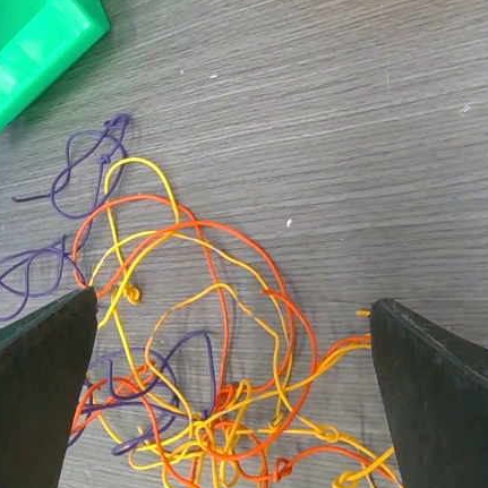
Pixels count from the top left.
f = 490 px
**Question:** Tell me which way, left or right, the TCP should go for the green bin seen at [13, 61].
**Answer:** left

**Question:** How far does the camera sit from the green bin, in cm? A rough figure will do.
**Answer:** 27

